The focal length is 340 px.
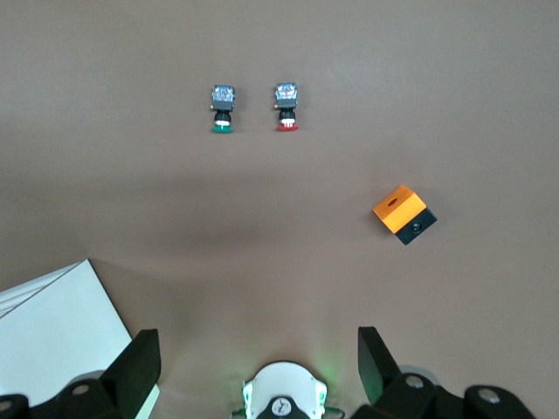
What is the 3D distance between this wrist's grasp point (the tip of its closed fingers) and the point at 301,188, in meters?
0.493

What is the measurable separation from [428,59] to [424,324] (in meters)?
0.522

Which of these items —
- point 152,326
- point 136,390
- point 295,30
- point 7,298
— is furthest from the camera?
point 152,326

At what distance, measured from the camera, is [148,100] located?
0.608 metres

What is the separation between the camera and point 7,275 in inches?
28.02

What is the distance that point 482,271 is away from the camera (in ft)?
2.218

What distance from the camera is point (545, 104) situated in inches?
23.08

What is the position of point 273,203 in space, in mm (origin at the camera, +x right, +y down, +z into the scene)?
(-15, -14, 654)

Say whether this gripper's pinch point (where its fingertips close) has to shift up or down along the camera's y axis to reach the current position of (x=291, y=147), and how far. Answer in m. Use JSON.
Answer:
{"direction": "up", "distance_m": 0.176}

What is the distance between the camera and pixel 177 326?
73.5 cm

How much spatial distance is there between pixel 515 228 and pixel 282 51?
552mm

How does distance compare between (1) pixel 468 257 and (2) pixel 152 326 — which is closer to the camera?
(1) pixel 468 257

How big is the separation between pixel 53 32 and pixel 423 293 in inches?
33.33

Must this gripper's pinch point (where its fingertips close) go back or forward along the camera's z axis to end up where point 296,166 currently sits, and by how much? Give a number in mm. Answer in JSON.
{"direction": "forward", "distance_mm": 469}

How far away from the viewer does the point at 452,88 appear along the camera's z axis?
58.5cm

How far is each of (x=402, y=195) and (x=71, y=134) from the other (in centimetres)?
62.0

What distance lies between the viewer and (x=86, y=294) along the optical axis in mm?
650

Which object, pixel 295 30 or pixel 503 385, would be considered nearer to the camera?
pixel 295 30

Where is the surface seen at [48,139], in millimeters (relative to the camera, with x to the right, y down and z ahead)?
(-441, -135, 632)

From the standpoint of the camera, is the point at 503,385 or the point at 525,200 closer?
the point at 525,200

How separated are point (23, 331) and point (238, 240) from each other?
366 mm

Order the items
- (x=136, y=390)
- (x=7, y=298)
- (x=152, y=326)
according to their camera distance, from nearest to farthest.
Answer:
1. (x=136, y=390)
2. (x=7, y=298)
3. (x=152, y=326)

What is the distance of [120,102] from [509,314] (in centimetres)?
87.9

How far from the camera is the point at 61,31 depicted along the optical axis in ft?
1.903

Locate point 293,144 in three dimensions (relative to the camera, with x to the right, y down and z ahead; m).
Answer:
(0.022, -0.122, 0.622)

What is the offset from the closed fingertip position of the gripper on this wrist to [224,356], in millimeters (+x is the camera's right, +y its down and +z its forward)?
(-116, 267, 590)

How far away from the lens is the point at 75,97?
0.610 meters
